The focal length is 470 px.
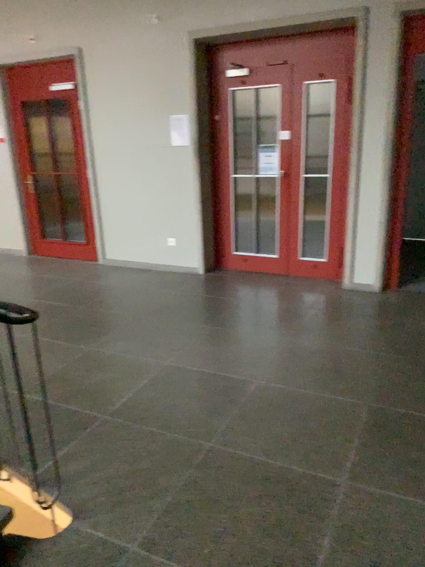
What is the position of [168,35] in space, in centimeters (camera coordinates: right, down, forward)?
(-43, -241, 466)

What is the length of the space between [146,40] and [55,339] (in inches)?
124

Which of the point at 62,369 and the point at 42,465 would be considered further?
the point at 62,369

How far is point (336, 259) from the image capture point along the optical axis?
482 centimetres

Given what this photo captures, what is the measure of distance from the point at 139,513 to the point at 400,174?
11.8 feet

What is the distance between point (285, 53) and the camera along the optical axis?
451 cm

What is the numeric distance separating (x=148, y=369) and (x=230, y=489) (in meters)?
1.26

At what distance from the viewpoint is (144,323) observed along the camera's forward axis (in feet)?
13.0

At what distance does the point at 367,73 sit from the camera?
13.2 ft

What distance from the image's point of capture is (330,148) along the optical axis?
4.57 meters

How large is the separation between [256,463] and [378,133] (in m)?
3.18

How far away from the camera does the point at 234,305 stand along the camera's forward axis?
430cm

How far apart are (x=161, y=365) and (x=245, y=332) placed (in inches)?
31.8

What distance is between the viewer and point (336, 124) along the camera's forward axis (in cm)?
444

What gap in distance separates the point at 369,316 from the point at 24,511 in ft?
9.81

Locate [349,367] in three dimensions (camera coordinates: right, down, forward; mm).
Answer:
(916, 599, 3098)

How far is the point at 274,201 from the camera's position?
4988mm

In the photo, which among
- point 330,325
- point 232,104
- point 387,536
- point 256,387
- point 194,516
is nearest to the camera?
point 387,536

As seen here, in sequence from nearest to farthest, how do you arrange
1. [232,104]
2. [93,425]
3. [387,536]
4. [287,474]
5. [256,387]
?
[387,536]
[287,474]
[93,425]
[256,387]
[232,104]

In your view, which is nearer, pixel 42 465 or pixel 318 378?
pixel 42 465

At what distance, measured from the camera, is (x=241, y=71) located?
4746 mm

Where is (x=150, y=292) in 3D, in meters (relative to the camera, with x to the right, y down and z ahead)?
(-0.62, 0.15, 4.71)

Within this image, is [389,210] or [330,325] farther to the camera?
[389,210]
